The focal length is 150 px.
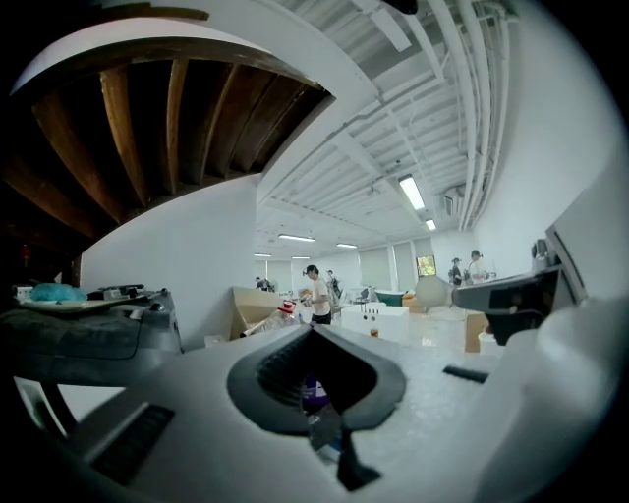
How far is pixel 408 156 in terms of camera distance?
1535 millimetres

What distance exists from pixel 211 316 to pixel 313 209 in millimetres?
2609

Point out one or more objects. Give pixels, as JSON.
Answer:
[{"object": "tub", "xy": [312, 396]}]

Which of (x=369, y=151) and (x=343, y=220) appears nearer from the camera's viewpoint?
(x=369, y=151)

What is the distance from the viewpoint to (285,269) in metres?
5.898

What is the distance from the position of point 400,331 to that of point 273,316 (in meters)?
2.634

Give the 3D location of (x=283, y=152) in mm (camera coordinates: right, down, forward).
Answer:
(-274, -956, 1271)

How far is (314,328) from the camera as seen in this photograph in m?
0.098

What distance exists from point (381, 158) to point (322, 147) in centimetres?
93.8

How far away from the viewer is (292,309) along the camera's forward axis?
3.260 feet

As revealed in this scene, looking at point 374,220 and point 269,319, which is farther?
point 374,220

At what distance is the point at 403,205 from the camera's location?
251.1 centimetres

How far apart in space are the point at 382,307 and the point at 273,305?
267.3cm

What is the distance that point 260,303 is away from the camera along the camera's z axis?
1.403m

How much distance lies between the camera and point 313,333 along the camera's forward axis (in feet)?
0.321

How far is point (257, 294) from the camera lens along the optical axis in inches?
59.50

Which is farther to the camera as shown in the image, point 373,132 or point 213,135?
point 373,132

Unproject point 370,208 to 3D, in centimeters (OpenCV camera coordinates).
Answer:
(129.0, -94.7, 310.3)
